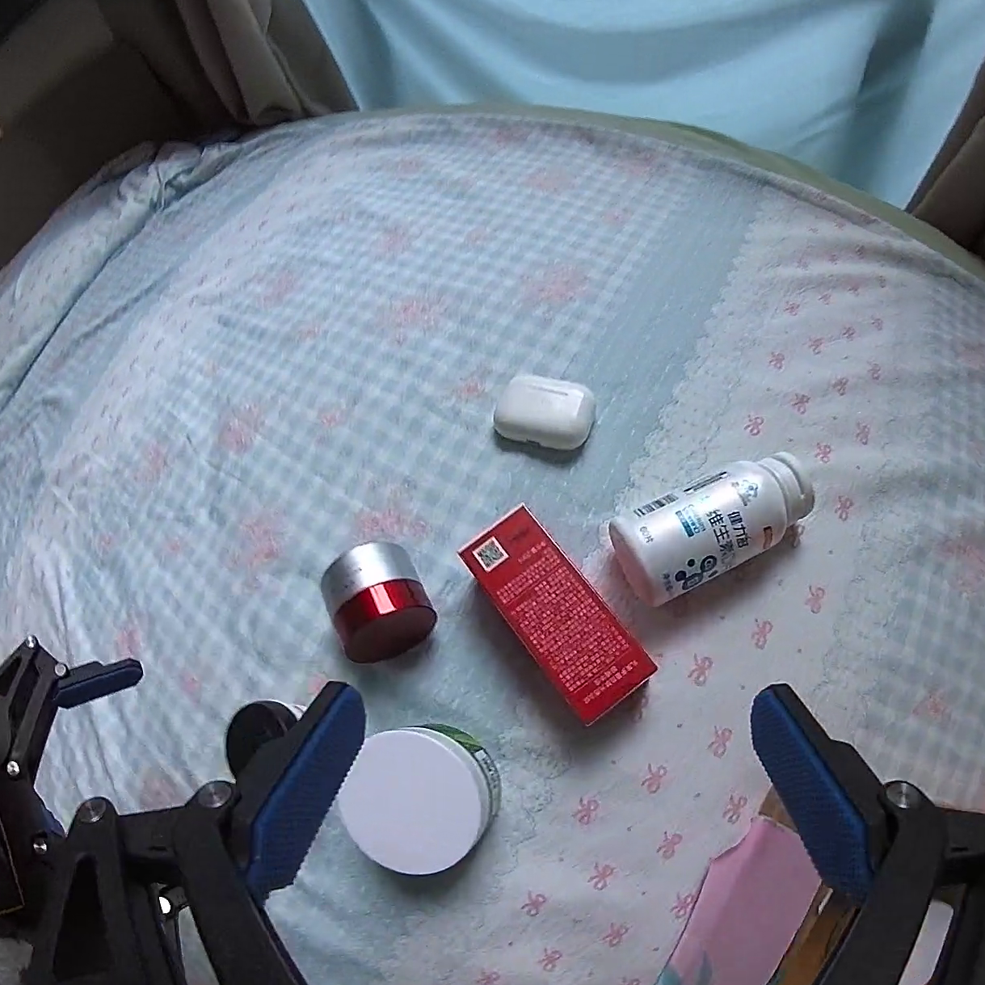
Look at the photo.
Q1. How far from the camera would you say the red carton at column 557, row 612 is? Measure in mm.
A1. I'd say 225 mm.

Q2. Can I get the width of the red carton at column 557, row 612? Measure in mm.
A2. Around 42 mm, I'd say.

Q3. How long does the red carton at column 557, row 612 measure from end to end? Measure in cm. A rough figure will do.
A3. I make the red carton at column 557, row 612 about 10 cm.

